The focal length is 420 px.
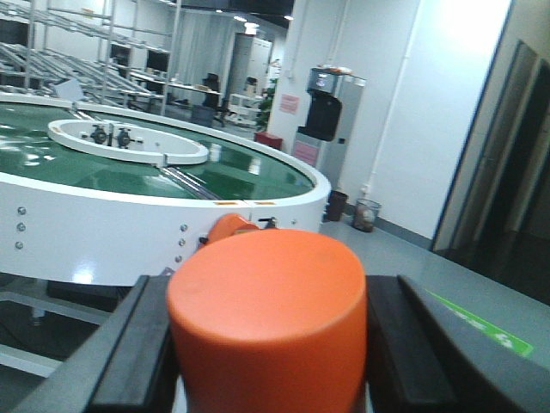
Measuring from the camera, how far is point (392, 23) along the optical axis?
13.471ft

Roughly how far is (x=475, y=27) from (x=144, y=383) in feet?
13.783

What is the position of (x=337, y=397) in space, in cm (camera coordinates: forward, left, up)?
(8.2, -1.2, -3.9)

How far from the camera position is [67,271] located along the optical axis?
1051mm

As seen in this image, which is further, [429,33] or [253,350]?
[429,33]

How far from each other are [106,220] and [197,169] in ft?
2.257

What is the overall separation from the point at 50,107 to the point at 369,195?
9.970 ft

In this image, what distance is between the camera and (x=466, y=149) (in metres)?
3.761

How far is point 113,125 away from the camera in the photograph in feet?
6.497

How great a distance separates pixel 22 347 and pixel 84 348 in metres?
1.900

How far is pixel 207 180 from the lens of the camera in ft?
5.140

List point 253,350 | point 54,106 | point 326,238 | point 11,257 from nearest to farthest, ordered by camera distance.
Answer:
point 253,350 < point 326,238 < point 11,257 < point 54,106

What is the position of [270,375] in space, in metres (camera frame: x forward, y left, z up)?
(0.074, 0.001, -0.032)

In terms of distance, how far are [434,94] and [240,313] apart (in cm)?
415.6

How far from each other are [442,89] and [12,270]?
12.099ft

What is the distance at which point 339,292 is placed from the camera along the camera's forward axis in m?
0.084

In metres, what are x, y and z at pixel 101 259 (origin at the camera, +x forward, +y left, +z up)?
(1.065, 0.432, -0.167)

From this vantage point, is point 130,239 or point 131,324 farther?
point 130,239

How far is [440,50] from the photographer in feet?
12.522

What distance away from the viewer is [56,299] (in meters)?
1.701

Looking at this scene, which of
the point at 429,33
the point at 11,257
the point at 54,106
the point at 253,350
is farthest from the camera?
the point at 429,33

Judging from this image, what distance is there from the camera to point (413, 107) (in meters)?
3.992

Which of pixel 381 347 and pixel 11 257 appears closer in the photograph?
pixel 381 347
